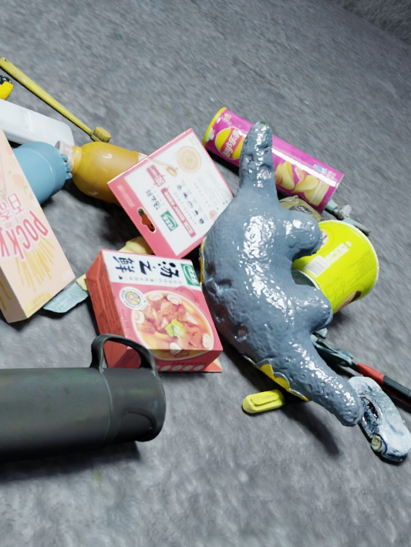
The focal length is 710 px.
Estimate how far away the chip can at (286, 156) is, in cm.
107.2
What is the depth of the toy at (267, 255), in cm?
75.3
